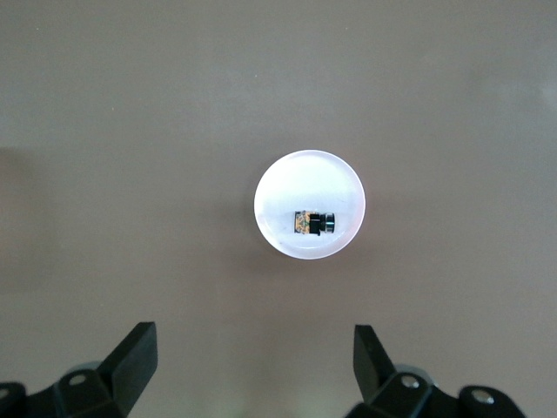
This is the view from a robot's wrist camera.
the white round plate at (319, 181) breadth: 18 centimeters
